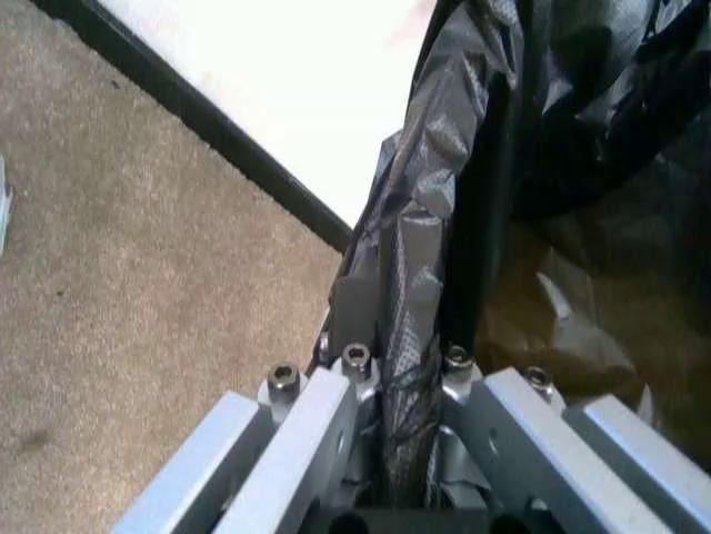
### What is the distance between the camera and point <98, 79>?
40.0cm

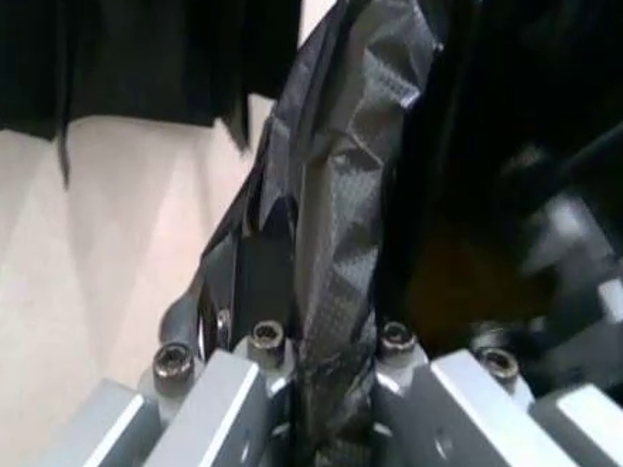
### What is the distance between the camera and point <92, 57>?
34.7cm

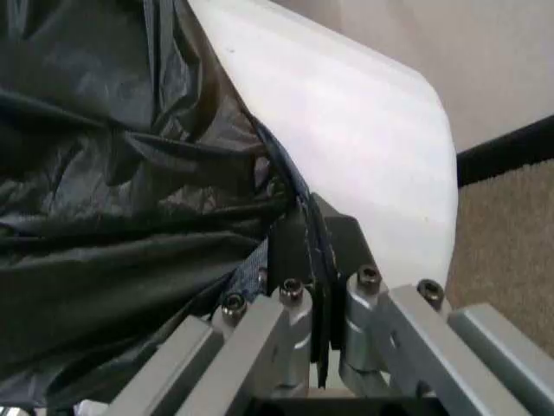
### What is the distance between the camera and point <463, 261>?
42.1cm

